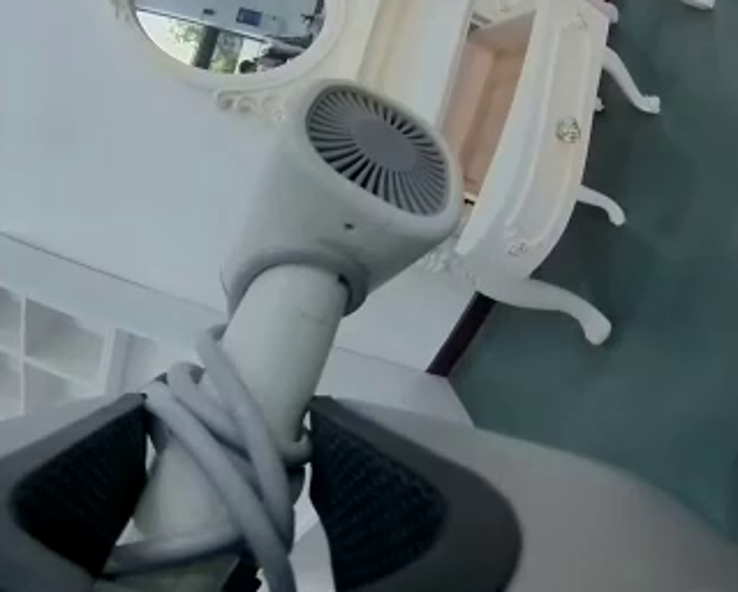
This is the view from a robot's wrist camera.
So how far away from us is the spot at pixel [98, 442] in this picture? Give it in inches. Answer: About 2.7 in from the camera.
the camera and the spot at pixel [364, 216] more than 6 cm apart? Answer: Yes
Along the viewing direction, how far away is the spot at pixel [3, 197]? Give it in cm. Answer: That's 70.6 cm.
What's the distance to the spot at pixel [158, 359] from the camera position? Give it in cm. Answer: It's roughly 109.2 cm from the lens.
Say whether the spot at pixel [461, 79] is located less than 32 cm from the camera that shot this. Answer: No
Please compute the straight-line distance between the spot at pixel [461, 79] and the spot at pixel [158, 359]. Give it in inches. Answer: I'd say 48.1 in.
